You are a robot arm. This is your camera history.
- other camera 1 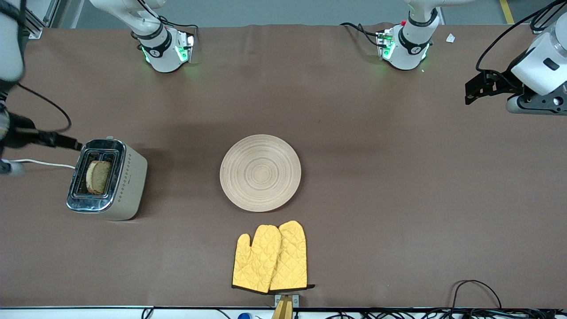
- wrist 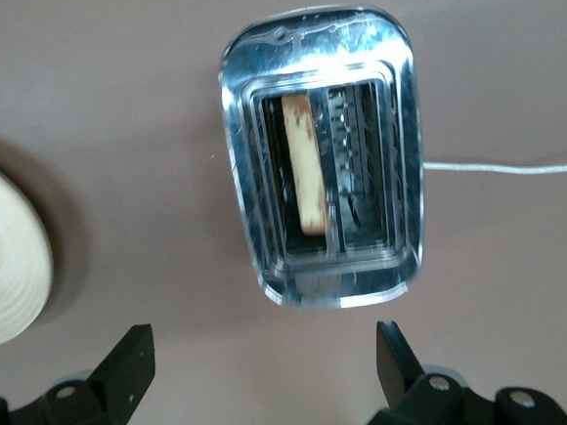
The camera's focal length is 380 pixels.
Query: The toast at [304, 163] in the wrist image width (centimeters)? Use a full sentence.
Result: A gripper closing on the toast at [304, 163] in the wrist image needs an opening of about 2.2cm.
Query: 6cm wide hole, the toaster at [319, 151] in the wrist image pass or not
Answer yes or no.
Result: No
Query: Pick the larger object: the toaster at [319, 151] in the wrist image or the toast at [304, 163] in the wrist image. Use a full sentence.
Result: For the toaster at [319, 151] in the wrist image versus the toast at [304, 163] in the wrist image, the larger object is the toaster.
